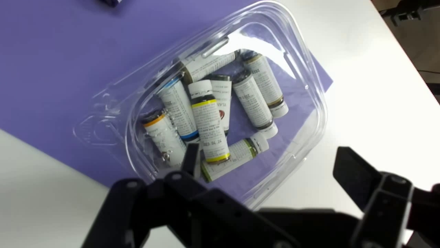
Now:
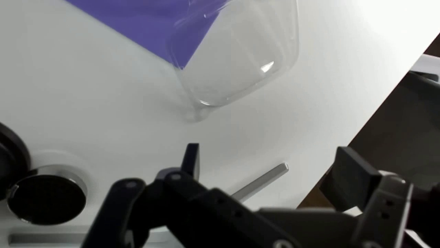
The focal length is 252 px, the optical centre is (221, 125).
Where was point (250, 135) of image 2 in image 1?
out of view
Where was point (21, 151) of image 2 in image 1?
out of view
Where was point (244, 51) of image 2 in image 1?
hidden
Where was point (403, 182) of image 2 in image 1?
on the gripper
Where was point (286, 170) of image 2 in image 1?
out of view
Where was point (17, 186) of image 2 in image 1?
out of view
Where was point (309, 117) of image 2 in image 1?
out of view
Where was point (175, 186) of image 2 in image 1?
on the gripper
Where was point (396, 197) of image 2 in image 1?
on the gripper
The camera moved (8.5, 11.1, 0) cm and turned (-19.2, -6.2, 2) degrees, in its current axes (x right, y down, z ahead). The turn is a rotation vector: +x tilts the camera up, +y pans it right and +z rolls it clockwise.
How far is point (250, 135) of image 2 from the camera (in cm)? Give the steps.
Match in image 1: out of view, so can't triangulate
Depth by eye ~ 42.7 cm
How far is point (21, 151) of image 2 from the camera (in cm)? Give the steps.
Match in image 1: out of view, so can't triangulate
Depth by eye ~ 31.5 cm
